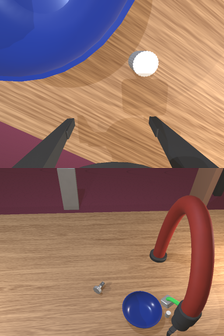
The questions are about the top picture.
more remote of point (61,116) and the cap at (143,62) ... point (61,116)
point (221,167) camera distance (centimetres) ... 14.6
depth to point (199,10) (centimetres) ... 9.1
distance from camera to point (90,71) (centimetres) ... 10.8
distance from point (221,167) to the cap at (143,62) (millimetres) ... 196
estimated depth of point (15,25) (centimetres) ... 8.9
